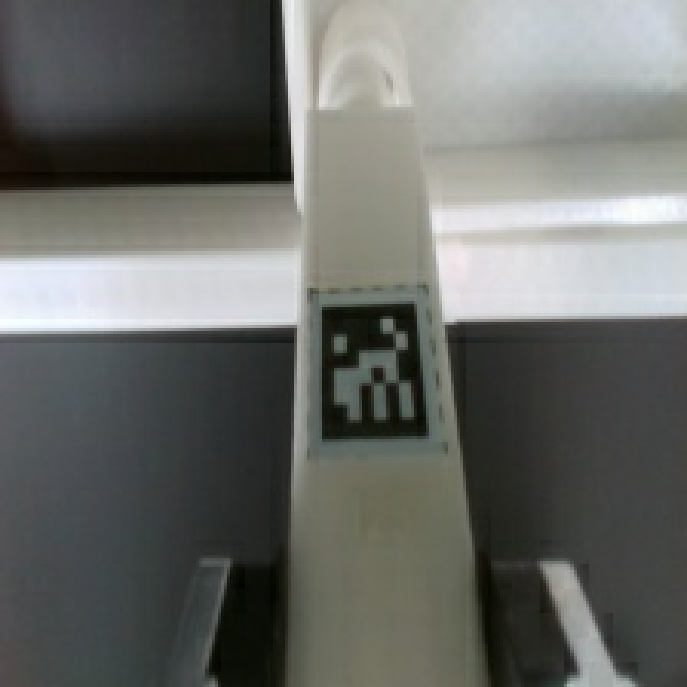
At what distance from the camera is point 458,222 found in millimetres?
184

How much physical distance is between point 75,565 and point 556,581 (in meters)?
0.306

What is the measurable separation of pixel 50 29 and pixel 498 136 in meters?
0.176

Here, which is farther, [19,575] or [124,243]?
[19,575]

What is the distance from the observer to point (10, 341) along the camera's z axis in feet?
0.781

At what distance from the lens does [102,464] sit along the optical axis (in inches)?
10.57

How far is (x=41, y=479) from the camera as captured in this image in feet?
0.894

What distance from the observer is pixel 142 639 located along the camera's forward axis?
329 mm

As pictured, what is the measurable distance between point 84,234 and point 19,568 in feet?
0.598

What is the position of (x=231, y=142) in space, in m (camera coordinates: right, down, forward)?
(-0.048, -0.046, 0.201)

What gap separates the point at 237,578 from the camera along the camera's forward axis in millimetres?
80

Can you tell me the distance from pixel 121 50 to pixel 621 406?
252mm

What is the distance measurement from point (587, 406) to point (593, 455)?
2.3 centimetres

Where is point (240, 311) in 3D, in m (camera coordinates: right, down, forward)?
(-0.043, -0.006, 0.194)

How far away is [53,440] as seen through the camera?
0.262 m

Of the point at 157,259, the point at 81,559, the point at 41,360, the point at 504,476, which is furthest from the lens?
the point at 81,559

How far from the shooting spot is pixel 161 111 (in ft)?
0.645

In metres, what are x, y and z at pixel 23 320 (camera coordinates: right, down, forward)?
(-0.129, -0.004, 0.192)

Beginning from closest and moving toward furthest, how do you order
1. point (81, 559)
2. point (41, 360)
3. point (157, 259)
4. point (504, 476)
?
point (157, 259)
point (41, 360)
point (504, 476)
point (81, 559)

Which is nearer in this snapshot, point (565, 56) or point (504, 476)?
point (565, 56)

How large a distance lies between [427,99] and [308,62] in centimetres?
4.9

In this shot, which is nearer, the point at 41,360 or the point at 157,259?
the point at 157,259

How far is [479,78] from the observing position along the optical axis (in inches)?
7.45
